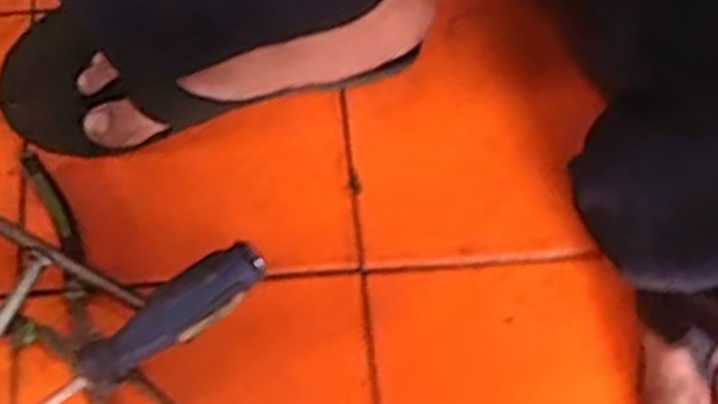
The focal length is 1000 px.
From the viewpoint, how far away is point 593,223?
29.4 cm

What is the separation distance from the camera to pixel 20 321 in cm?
54.7

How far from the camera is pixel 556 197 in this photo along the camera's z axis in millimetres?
606

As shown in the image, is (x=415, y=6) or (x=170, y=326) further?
(x=415, y=6)

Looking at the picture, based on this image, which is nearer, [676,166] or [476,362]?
[676,166]

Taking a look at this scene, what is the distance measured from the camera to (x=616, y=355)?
0.573 meters

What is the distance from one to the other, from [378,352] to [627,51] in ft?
0.699

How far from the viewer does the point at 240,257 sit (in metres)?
0.530

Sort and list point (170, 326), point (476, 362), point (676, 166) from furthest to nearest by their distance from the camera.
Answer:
point (476, 362) → point (170, 326) → point (676, 166)

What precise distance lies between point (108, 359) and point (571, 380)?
254 mm

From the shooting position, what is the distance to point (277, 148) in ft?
2.041

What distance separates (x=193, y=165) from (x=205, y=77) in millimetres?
69

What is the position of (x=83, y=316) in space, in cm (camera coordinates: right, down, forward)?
(-15.4, 6.4, 55.3)

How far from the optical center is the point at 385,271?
58.9 centimetres

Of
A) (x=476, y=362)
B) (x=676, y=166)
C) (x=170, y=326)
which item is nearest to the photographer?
(x=676, y=166)

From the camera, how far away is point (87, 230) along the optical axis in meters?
0.582

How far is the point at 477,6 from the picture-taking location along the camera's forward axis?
0.671m

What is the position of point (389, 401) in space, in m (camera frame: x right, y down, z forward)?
(0.016, 0.110, 0.559)

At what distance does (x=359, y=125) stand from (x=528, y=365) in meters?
0.178

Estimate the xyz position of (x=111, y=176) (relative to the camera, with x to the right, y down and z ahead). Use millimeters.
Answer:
(-151, -15, 600)

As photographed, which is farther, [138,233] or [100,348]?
[138,233]

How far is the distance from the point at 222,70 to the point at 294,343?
0.162 metres

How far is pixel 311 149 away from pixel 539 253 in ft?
0.496
